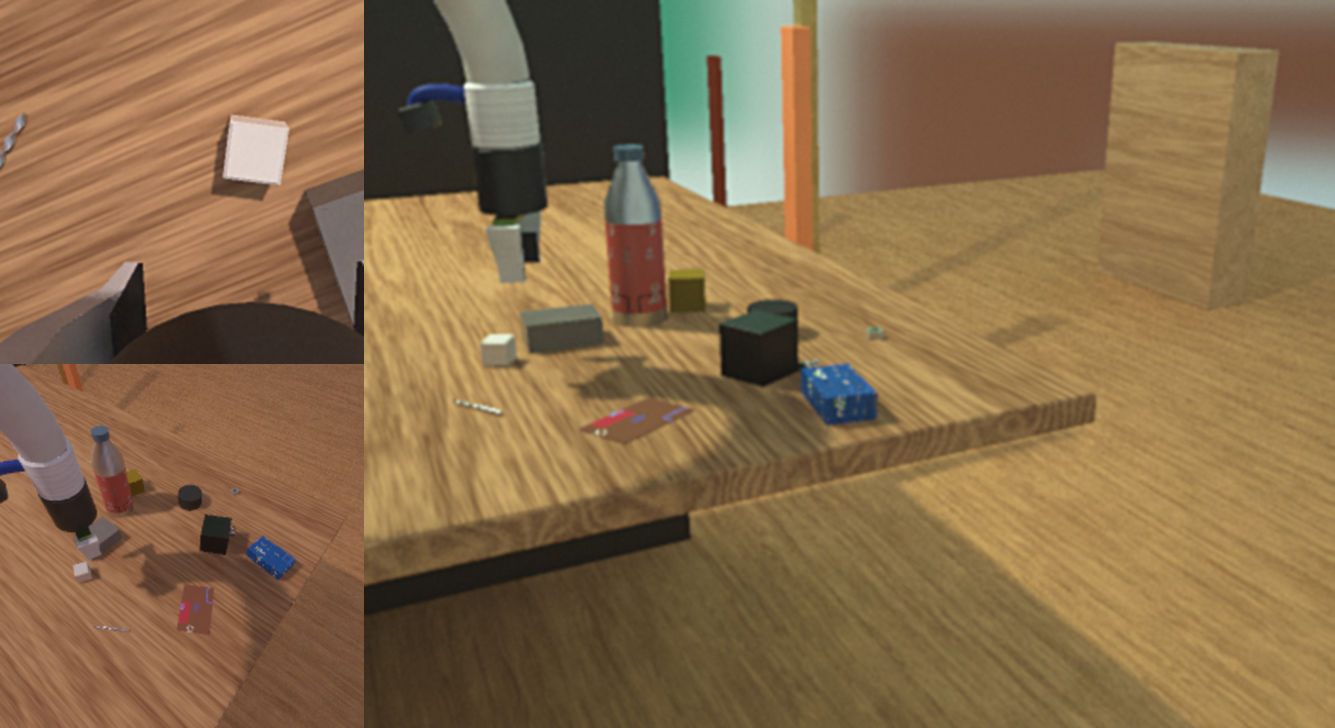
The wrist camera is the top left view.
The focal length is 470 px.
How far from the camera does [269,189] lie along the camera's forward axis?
226 millimetres

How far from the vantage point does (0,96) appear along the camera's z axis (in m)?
0.23

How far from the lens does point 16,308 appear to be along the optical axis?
259mm

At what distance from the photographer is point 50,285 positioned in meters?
0.25

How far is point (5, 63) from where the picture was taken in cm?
22.7

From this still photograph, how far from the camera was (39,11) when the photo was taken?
8.63 inches
